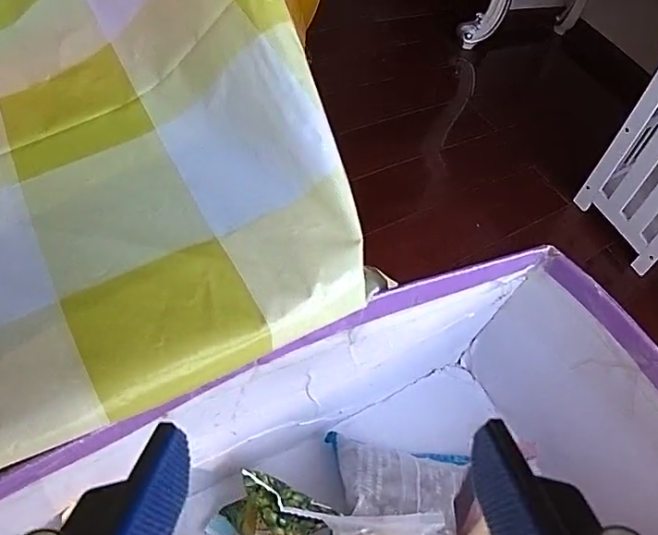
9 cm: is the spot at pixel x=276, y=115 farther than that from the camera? yes
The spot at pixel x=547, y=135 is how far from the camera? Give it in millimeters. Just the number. 1309
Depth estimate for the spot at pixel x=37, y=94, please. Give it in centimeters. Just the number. 21.5
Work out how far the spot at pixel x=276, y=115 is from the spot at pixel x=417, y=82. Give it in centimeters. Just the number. 121.8
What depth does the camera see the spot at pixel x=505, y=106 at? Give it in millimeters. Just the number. 1342
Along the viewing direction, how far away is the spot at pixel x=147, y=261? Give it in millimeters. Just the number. 181
